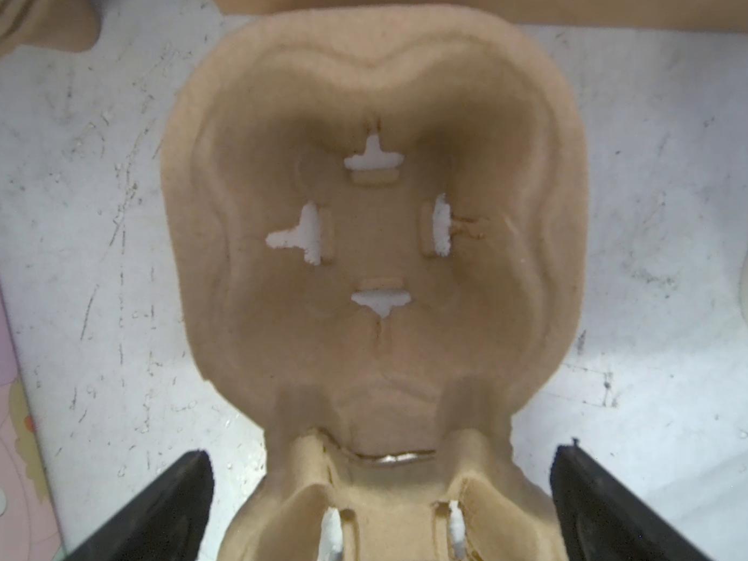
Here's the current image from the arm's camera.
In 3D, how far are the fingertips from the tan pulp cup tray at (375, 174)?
Around 87 millimetres
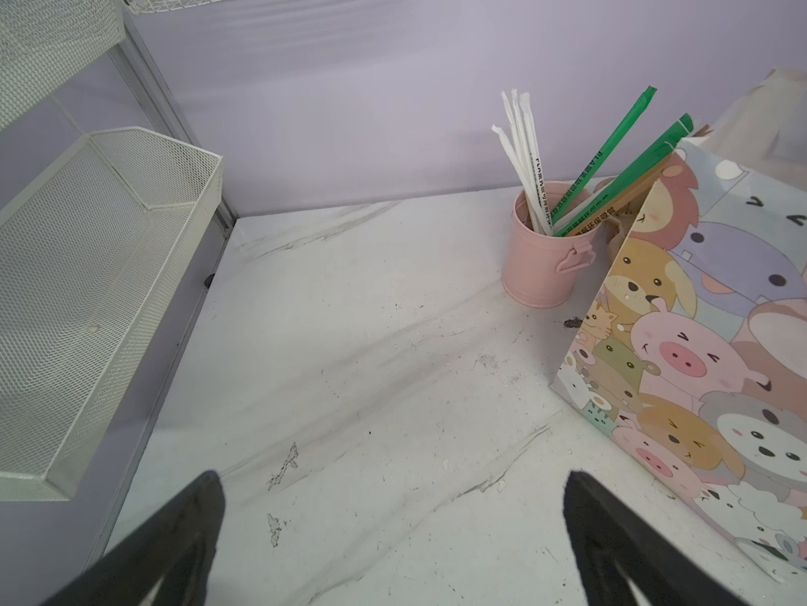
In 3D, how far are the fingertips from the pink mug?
Around 346 millimetres
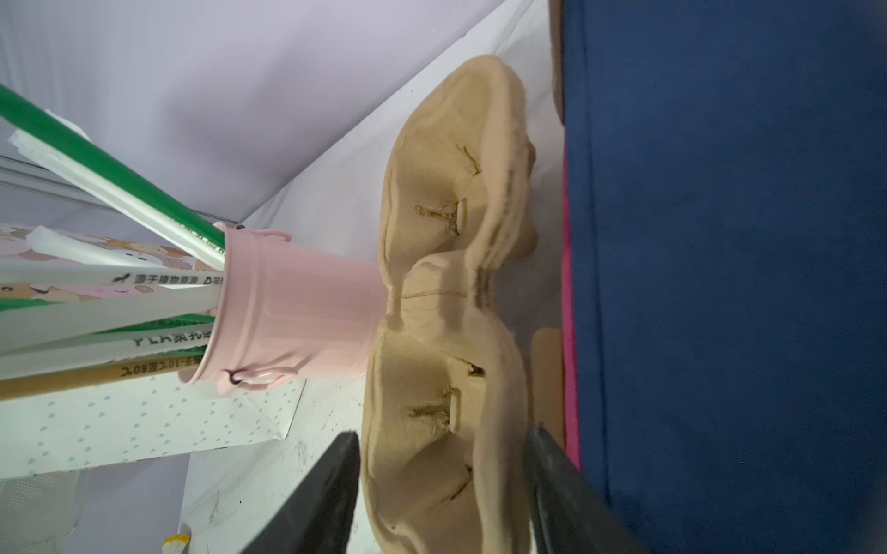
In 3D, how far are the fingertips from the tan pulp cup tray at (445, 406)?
Around 82 millimetres
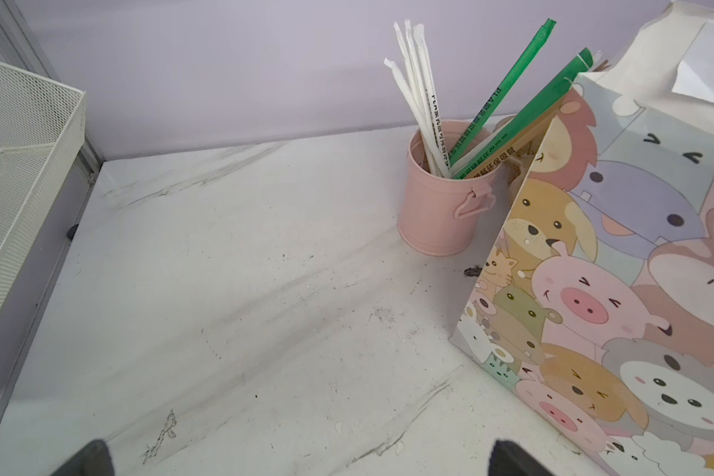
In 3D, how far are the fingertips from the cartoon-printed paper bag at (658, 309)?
Around 213 millimetres
